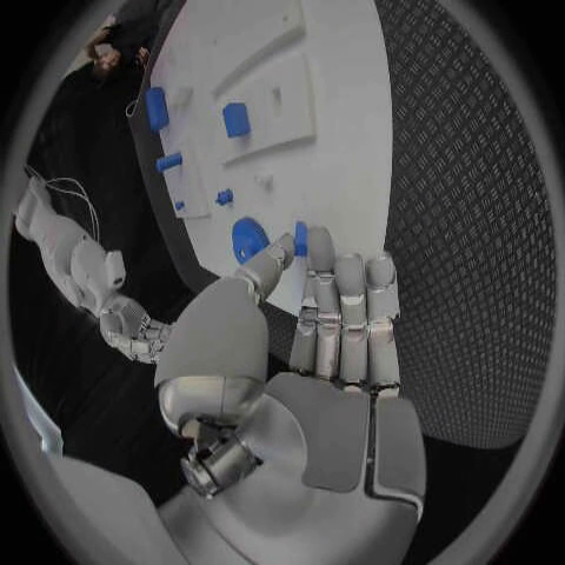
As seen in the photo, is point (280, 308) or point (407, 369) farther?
point (280, 308)

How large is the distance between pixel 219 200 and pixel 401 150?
0.177 meters

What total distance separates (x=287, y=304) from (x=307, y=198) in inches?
4.53

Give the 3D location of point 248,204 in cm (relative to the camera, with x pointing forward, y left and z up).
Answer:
(16.5, 4.0, 6.9)

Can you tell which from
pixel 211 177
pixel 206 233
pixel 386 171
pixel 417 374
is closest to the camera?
pixel 386 171

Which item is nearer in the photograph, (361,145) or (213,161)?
(361,145)

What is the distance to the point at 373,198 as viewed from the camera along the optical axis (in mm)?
93

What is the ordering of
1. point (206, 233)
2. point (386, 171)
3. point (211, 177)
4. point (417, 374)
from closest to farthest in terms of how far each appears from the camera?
point (386, 171) → point (417, 374) → point (211, 177) → point (206, 233)

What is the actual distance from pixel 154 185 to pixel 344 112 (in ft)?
1.799

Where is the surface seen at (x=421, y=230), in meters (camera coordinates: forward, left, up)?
(0.083, -0.094, 0.029)

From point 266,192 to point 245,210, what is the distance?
0.132 feet

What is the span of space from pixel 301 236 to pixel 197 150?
182 mm

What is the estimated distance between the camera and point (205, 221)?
24.5 centimetres

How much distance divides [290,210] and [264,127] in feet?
0.201

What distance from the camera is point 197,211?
0.221 meters

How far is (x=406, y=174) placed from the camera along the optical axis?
2.96 inches

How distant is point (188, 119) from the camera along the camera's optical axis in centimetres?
15.0

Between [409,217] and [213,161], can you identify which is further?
[213,161]

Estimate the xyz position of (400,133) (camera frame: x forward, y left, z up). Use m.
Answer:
(0.065, -0.070, 0.072)

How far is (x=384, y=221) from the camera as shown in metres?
0.095

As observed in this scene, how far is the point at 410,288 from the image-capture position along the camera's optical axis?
106 mm

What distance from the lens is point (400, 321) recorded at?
12.4 centimetres

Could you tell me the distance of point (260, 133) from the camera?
0.108m
